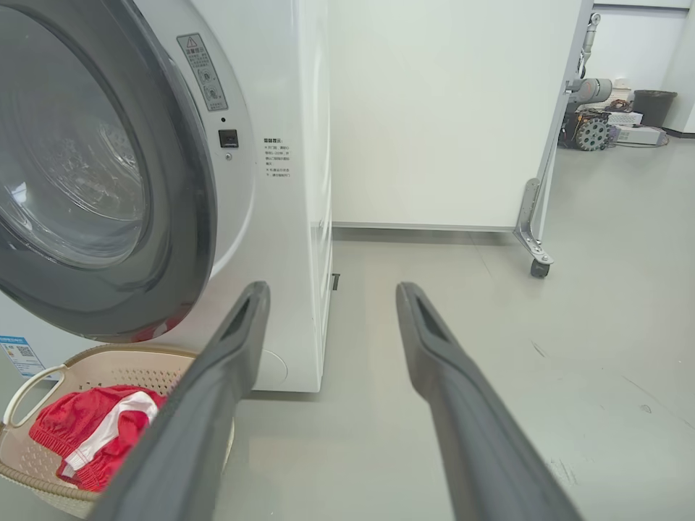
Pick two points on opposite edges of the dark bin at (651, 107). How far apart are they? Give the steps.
Physical size ≈ 26.0 cm
Edge pixels: (633, 106), (668, 109)
Size in the image = √((668 − 633)² + (109 − 106)²) = 35 px
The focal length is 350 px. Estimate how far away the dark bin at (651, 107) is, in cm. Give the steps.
Depth = focal length × physical size ÷ size in the image = 350 × 26.0 ÷ 35 = 260.0 cm
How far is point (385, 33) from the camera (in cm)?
84.6
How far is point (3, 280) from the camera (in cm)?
48.6
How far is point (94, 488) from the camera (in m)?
0.426
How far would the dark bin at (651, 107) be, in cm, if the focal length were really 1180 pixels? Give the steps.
Depth = focal length × physical size ÷ size in the image = 1180 × 26.0 ÷ 35 = 876.6 cm
